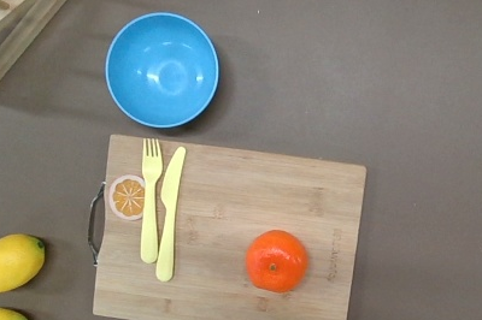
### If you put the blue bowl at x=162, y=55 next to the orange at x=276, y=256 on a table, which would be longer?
the blue bowl

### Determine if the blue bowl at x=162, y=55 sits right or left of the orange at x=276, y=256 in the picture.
left

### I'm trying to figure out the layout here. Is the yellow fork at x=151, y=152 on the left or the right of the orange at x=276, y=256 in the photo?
left

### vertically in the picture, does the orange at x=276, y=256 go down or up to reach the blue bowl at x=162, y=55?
up

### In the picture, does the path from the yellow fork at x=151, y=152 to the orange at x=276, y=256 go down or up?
down

